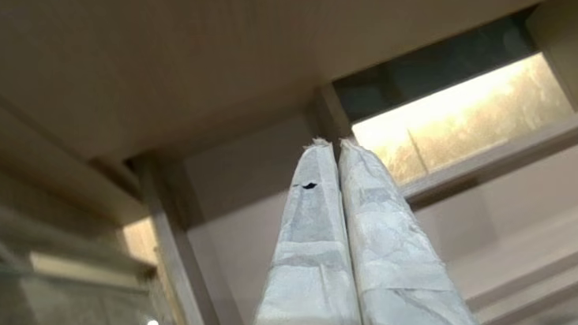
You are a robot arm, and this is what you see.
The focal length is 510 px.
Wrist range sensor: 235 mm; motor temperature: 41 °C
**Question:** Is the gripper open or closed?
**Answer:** Closed, or very nearly.

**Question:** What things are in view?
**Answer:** Two gripper fingers wrapped in pale tape, brown wood-like panels, pale wall-like surfaces and a brightly lit yellowish panel.

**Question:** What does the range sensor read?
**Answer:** The wrist range sensor reads 235 mm.

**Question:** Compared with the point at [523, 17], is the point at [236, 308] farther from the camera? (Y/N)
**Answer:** N

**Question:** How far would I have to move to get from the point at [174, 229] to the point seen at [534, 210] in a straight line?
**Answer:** about 536 millimetres

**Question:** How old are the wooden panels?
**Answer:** Can't tell from the photo.

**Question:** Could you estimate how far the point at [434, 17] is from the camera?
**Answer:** about 560 millimetres

